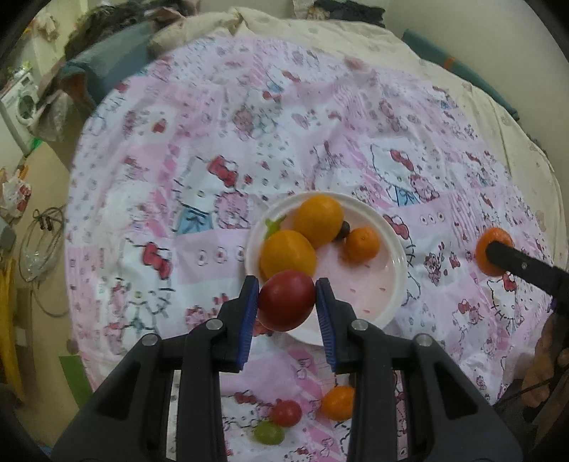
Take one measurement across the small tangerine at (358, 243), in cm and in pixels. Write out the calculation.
True size ≈ 4.4 cm
Opposite edges: (351, 230), (368, 261)
Size in the image = √((368 - 351)² + (261 - 230)²) = 35 px
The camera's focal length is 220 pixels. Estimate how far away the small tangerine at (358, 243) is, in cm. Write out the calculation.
Depth = focal length × true size / size in the image = 220 × 4.4 / 35 = 27.7 cm
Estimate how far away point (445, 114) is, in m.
0.51
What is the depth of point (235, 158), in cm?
31.3
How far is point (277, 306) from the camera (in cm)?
11.2
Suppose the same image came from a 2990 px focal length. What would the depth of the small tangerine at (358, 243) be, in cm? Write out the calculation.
Depth = focal length × true size / size in the image = 2990 × 4.4 / 35 = 375.9 cm
